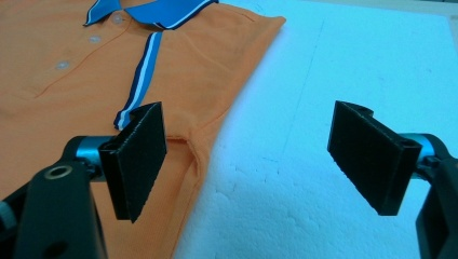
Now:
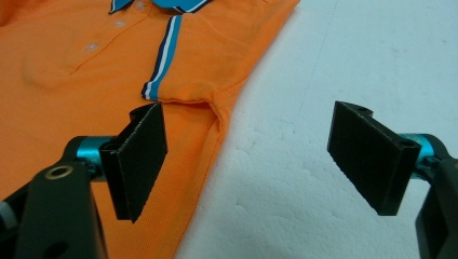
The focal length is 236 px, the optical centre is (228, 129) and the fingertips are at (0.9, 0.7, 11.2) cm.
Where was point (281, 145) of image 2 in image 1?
[264, 188]
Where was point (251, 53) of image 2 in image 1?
[233, 80]
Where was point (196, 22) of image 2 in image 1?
[177, 40]
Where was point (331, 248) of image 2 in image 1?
out of view
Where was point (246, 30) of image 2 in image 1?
[230, 53]
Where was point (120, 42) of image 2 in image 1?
[94, 61]
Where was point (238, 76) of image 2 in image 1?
[219, 107]
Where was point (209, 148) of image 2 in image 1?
[184, 197]
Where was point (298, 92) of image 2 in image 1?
[283, 125]
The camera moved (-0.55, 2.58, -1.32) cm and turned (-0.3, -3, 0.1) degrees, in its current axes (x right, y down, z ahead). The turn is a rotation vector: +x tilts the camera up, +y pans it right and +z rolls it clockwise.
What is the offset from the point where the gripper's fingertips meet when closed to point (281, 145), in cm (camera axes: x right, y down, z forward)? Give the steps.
Same point in image 1: (264, 188)
Lens distortion: small
Corrected for the turn = (264, 188) rotated by (0.3, 3, -0.1) degrees = (277, 187)
Shift in y = 187 - 145 = 42 px
Pixels from centre = 187 - 129 = 58 px
Depth = (focal length * move down - pixels from centre * move ahead) / shift = (236 * 2.58 - 58 * (-1.32)) / 42 = (608.88 - (-76.56)) / 42 = 685.44 / 42 = 16.3 cm
Right of the camera = (x - centre x) * depth / focal length = (281 - 228) * 16.3 / 236 = 3.7 cm
Down from the camera = (y - centre y) * depth / focal length = (145 - 129) * 16.3 / 236 = 1.1 cm
From the fingertips = (right, down, depth) - fingertips = (3.7, 1.1, 16.3) - (0.9, 0.7, 11.2) = (2.8, 0.4, 5.1) cm
Between the fingers? no
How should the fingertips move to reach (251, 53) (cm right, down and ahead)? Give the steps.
Same point in image 1: (233, 80)
Lens distortion: small
Corrected for the turn = (233, 80) rotated by (0.3, 3, -0.1) degrees = (245, 79)
Shift in y = 79 - 53 = 26 px
Pixels from centre = 79 - 129 = -50 px
Depth = (focal length * move down - pixels from centre * move ahead) / shift = (236 * 2.58 - (-50) * (-1.32)) / 26 = (608.88 - 66) / 26 = 542.88 / 26 = 20.9 cm
Right of the camera = (x - centre x) * depth / focal length = (251 - 228) * 20.9 / 236 = 2.0 cm
Down from the camera = (y - centre y) * depth / focal length = (53 - 129) * 20.9 / 236 = -6.7 cm
From the fingertips = (right, down, depth) - fingertips = (2.0, -6.7, 20.9) - (0.9, 0.7, 11.2) = (1.1, -7.4, 9.7) cm
Between the fingers? no
